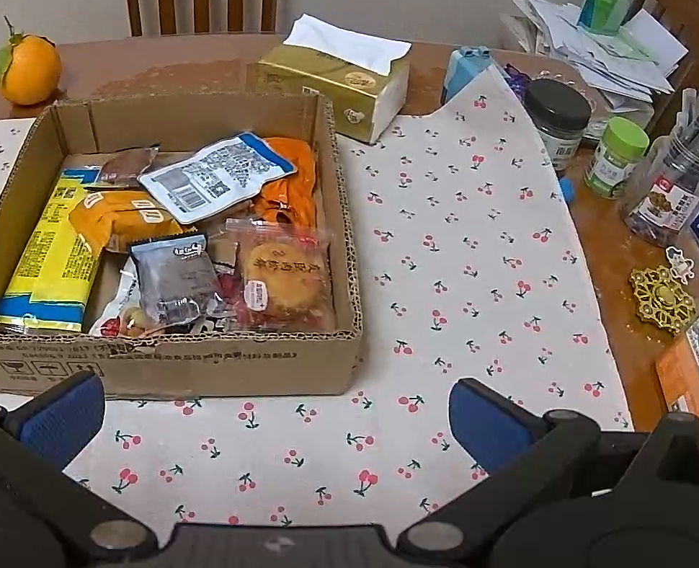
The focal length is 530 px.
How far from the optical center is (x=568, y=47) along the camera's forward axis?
3.221ft

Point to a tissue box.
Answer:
(330,89)

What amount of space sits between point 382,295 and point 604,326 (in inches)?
7.71

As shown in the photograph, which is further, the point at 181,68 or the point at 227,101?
the point at 181,68

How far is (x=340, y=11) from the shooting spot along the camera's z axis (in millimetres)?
1249

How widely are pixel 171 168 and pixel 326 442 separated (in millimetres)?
252

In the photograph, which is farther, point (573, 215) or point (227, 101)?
point (573, 215)

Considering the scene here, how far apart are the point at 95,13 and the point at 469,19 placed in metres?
0.99

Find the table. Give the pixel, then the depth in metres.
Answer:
(168, 64), 0.582 metres

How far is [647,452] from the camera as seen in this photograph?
0.248 feet

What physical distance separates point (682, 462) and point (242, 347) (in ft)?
0.79

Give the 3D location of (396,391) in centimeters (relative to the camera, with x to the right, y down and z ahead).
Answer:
(3.3, 7.3, 36.5)

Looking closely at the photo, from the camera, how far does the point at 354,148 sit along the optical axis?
0.51m

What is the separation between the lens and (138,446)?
0.32 meters

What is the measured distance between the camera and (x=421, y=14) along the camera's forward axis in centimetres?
127.5

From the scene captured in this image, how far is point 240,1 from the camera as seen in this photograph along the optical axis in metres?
1.11

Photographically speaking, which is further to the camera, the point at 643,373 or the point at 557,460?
the point at 643,373

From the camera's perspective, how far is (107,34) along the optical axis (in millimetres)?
1196

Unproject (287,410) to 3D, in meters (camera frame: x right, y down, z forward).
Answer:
(-0.040, 0.084, 0.346)
